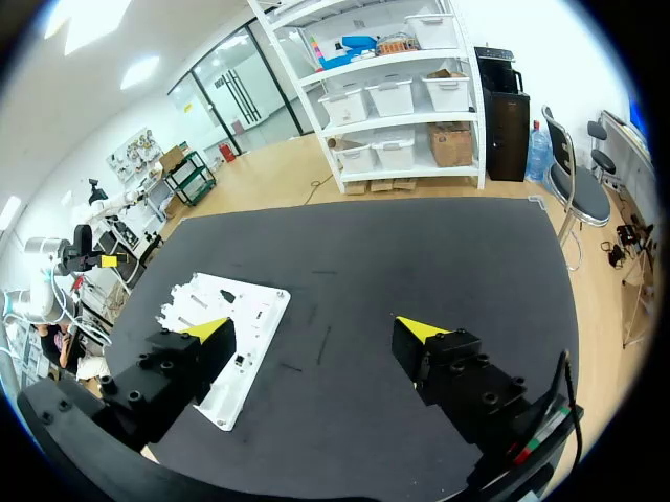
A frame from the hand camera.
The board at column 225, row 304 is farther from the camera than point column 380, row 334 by 0.126 m.
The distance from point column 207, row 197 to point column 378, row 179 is 2.434 m.
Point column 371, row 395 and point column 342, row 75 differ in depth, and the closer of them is point column 371, row 395.
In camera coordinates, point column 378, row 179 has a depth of 1.593 m.
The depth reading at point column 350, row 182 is 1.715 m.
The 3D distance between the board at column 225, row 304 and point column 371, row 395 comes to 0.308 m.
